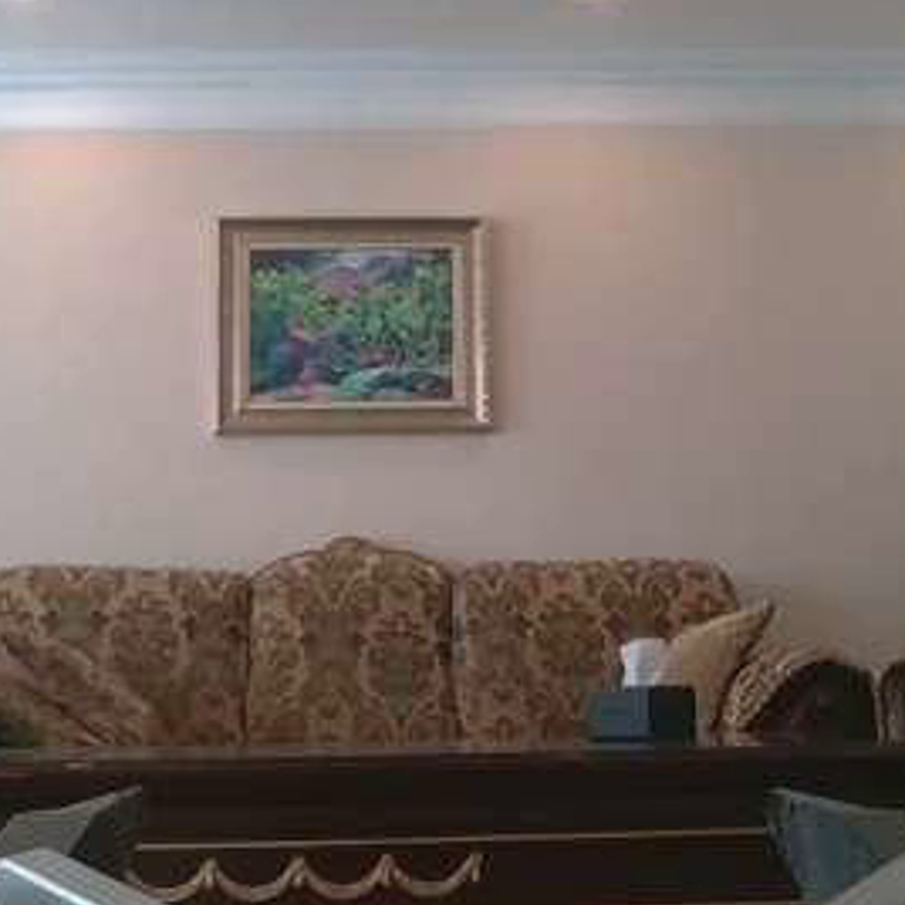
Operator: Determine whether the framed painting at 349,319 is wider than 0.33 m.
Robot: Yes
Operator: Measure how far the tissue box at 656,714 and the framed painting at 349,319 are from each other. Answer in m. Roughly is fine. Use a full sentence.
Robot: In the real scene, the tissue box at 656,714 and the framed painting at 349,319 are separated by 2.2 m, point to point.
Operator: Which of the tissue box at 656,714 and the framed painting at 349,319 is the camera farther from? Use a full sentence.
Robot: Checking the tissue box at 656,714 against the framed painting at 349,319, the farther from the camera turns out to be the framed painting.
